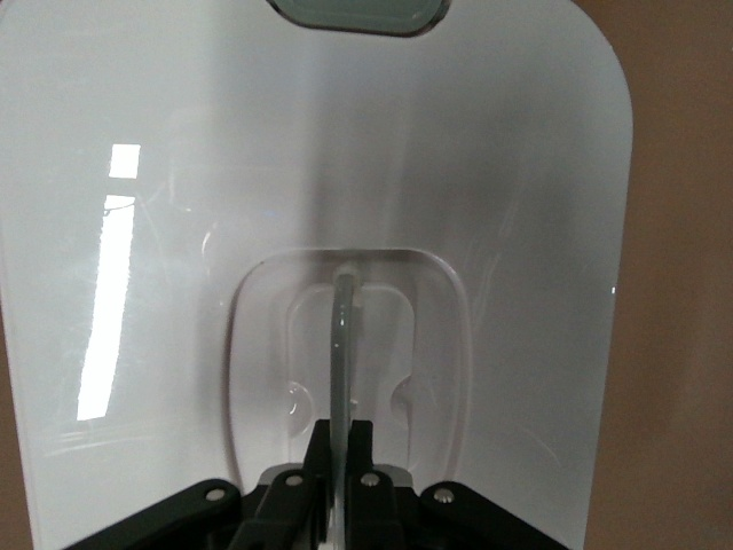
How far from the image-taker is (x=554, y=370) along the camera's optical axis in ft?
0.716

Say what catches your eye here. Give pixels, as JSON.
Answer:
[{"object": "clear recessed handle", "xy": [343, 332]}]

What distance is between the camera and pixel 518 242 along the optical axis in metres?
0.200

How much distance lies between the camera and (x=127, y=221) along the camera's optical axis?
168 millimetres

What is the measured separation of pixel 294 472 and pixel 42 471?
127 millimetres

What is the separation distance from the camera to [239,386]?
188 mm

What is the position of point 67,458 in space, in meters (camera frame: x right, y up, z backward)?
(-0.123, -0.072, -0.178)

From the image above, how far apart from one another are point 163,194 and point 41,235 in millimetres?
46

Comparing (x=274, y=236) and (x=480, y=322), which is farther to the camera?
(x=480, y=322)

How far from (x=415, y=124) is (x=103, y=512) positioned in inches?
8.18

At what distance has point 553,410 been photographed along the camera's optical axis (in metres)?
0.222

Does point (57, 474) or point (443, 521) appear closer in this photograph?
point (443, 521)

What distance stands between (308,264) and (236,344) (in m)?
0.045

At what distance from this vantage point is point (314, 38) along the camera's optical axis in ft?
0.550

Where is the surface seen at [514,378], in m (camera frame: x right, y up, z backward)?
(0.070, -0.048, -0.214)

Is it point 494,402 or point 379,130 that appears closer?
point 379,130

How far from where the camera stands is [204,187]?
0.561 ft

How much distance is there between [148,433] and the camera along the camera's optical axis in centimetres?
18.3
